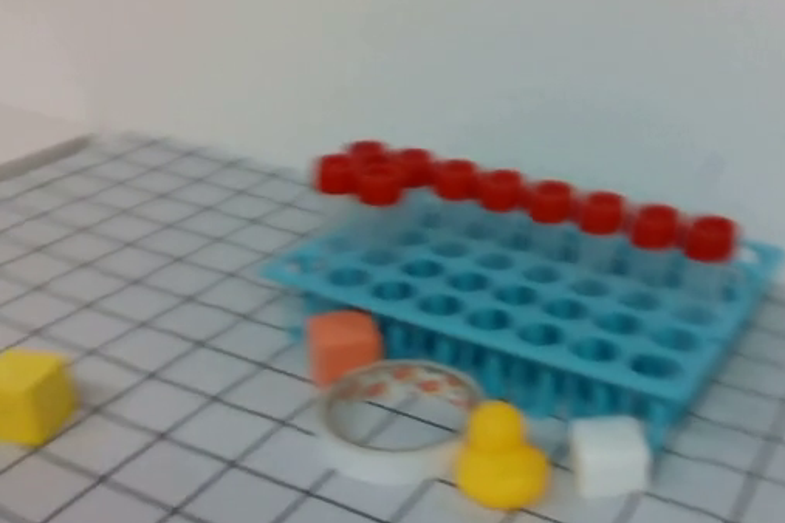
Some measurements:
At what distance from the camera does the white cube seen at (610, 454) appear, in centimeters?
Maybe 43.4 cm.
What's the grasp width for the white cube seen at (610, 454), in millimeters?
Something like 36 mm.
